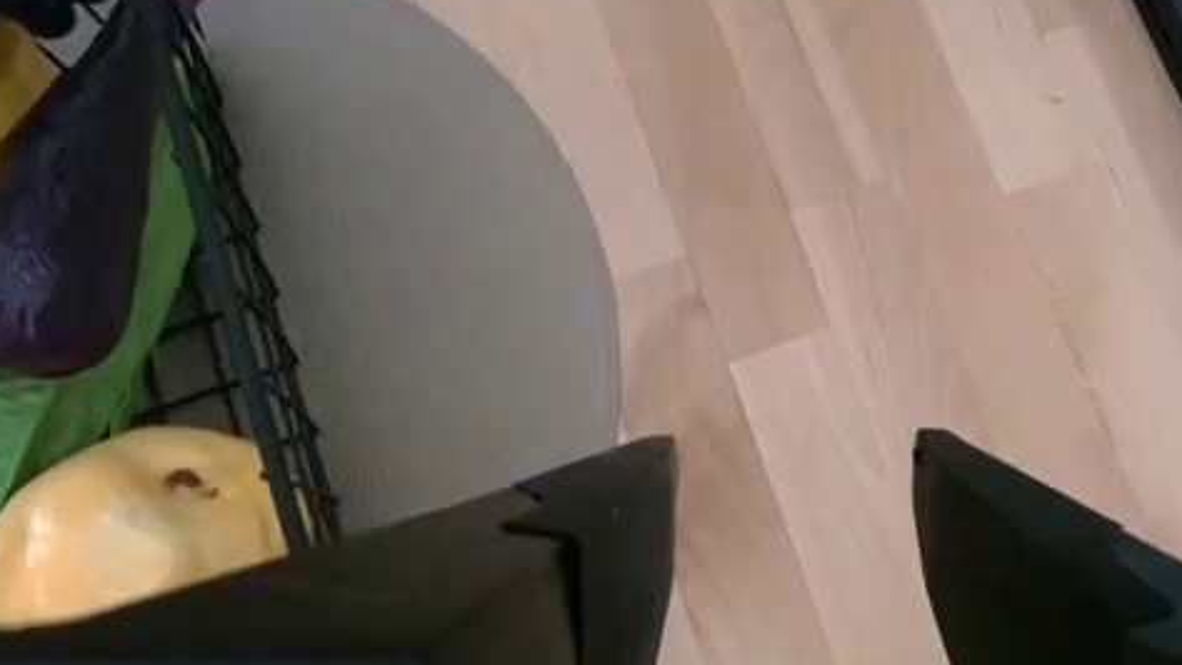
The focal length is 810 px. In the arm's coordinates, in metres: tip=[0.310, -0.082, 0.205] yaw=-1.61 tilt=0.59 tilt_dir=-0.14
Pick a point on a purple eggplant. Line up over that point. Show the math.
Purple eggplant: pixel (61, 213)
Spot straight below the gripper: (699, 508)
Offset right in the image ≈ -0.170 m
Offset up in the image ≈ 0.069 m
Image right, in the arm's axes = (cos(yaw), sin(yaw)) = (cos(-1.61), sin(-1.61)) = (-0.039, -0.999)
Image up, in the arm's axes = (-sin(yaw), cos(yaw)) = (0.999, -0.039)
Move = offset right · image right + offset up · image up = -0.170 · (-0.039, -0.999) + 0.069 · (0.999, -0.039) = (0.076, 0.167) m
New position = tip + move = (0.310, -0.082) + (0.076, 0.167) = (0.386, 0.085) m
Length of the move = √(0.076² + 0.167²) = 0.183 m
Already lined up (within 0.02 m)? 0.183 ≥ 0.02, so no
